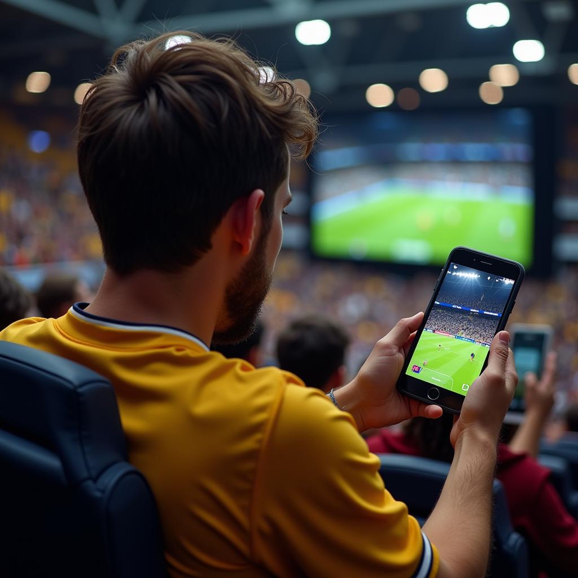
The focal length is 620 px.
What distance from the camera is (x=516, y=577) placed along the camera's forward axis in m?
1.61

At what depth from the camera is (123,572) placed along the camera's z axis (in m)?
0.79

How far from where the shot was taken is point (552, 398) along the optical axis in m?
2.48

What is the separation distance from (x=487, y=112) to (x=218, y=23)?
216 inches

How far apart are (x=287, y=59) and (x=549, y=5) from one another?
5.59 meters

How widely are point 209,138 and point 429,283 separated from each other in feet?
41.9

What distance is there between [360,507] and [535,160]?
1121 cm

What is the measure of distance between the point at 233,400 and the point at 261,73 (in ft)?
1.86

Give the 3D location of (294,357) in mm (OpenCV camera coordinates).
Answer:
(22, 275, 2473)

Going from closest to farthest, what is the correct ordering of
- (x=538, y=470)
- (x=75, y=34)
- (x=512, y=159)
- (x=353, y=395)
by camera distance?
(x=353, y=395)
(x=538, y=470)
(x=75, y=34)
(x=512, y=159)

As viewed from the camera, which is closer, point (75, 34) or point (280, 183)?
point (280, 183)

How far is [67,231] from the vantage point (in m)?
13.6

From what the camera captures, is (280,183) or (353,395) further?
(353,395)

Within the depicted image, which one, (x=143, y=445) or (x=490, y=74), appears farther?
(x=490, y=74)

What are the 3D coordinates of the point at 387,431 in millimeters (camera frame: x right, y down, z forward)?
(333, 481, 2082)

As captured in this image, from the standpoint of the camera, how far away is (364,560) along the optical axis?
0.81 meters

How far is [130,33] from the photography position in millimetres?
8750

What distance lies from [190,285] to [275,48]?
11482 millimetres

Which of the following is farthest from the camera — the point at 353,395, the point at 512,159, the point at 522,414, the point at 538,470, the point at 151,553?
the point at 512,159

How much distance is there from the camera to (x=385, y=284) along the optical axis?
1398cm

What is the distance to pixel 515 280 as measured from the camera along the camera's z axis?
144 centimetres

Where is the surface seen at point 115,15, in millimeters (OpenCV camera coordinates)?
(-2407, -3805, 8578)

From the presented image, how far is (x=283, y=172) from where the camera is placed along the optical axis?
1012 mm
